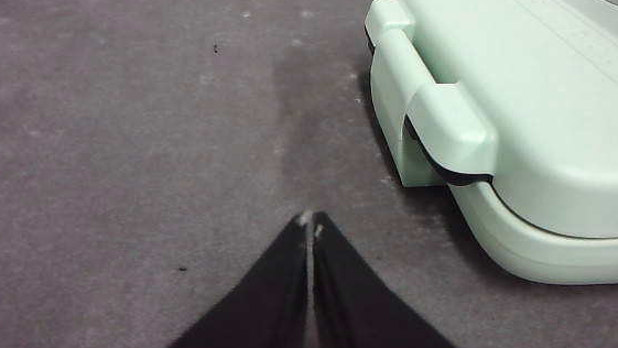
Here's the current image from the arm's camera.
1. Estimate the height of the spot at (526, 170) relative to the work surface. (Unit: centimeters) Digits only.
7.7
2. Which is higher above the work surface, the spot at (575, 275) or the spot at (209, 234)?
spot at (575, 275)
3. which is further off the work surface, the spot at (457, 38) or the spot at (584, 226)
spot at (457, 38)
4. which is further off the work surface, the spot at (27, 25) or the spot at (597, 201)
spot at (597, 201)
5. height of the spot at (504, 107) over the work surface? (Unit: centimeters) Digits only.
8.5
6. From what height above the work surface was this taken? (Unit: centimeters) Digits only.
20.7
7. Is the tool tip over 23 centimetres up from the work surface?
No
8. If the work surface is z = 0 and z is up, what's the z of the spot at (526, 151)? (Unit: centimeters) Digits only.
8.2
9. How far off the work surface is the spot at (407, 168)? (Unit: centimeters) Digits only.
1.8
